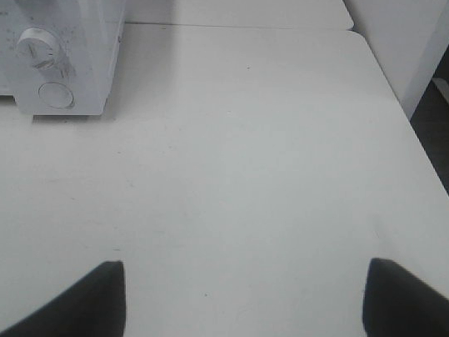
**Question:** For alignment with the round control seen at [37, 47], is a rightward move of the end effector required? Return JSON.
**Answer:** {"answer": false}

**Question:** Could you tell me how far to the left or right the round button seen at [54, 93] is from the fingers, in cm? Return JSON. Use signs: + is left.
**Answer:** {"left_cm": 20.9}

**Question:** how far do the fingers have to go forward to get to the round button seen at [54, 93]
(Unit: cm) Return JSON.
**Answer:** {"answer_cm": 38.4}

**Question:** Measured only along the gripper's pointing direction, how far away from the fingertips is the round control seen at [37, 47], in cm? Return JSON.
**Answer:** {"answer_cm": 33.8}

